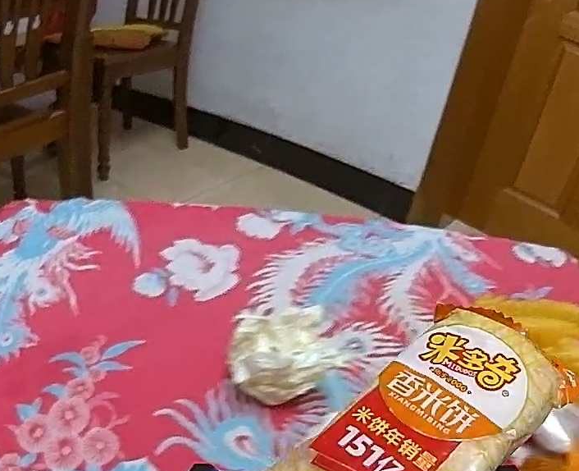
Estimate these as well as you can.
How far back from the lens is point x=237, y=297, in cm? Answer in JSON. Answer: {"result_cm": 34.9}
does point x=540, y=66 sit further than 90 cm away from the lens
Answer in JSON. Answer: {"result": true}
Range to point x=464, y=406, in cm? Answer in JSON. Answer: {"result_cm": 10.8}
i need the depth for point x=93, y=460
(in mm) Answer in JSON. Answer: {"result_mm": 222}
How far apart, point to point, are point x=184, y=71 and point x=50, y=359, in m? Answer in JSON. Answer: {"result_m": 1.696}
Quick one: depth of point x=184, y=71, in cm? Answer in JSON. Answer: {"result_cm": 180.4}
